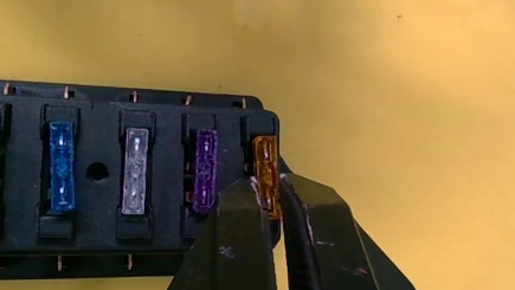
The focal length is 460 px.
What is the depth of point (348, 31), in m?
0.157
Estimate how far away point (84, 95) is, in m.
0.124
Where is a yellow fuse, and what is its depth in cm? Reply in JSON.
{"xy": [264, 145], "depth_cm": 11.8}
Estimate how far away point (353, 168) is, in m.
0.151
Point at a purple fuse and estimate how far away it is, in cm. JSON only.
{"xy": [206, 148], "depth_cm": 11.7}
